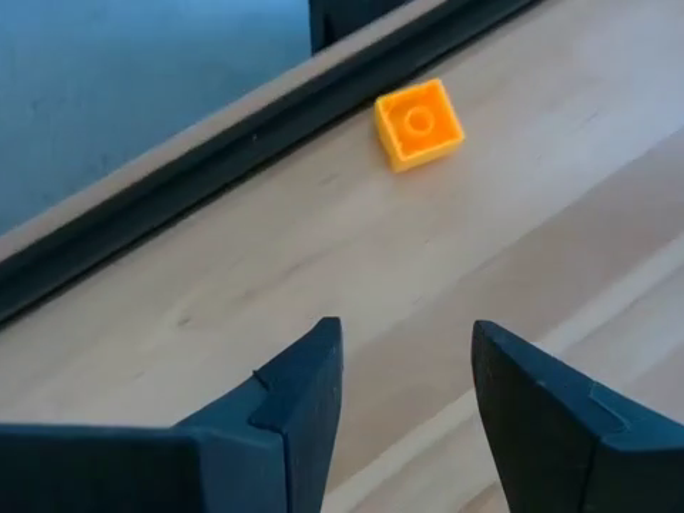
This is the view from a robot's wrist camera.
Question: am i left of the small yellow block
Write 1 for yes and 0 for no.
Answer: 1

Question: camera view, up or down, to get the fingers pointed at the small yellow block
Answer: up

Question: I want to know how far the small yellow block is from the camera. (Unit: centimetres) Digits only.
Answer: 21.9

